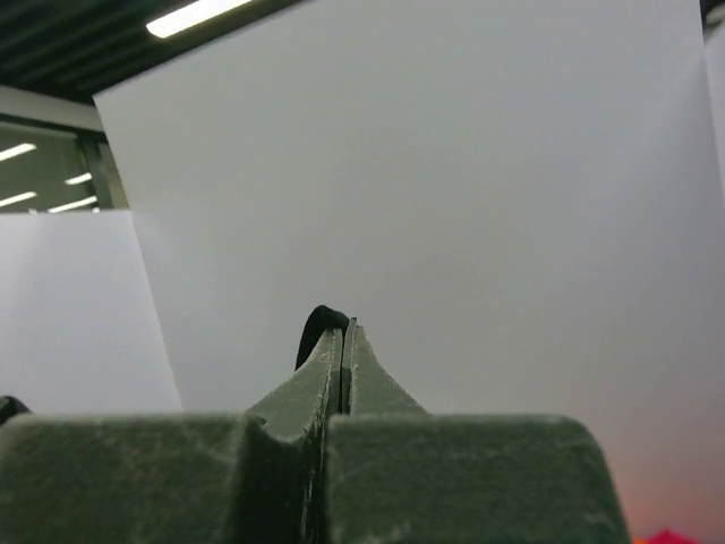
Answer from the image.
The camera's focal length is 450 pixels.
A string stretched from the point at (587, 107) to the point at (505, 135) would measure 131mm.
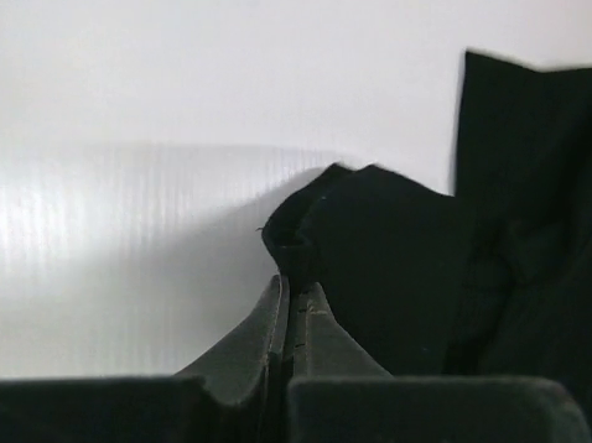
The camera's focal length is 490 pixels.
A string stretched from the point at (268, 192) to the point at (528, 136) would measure 181mm.
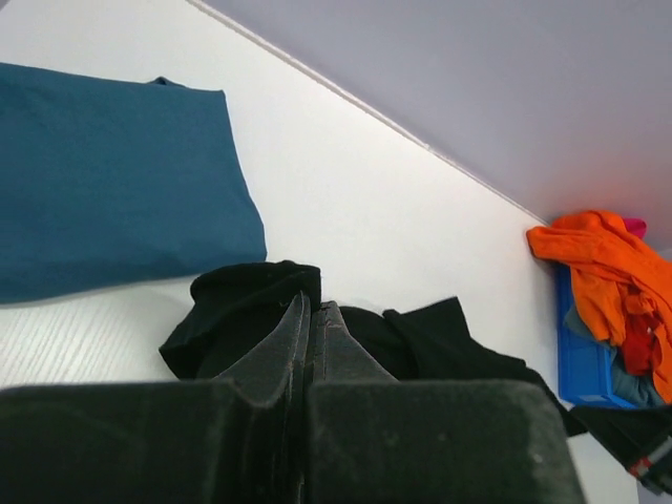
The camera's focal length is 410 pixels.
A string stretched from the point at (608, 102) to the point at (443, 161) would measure 250mm.
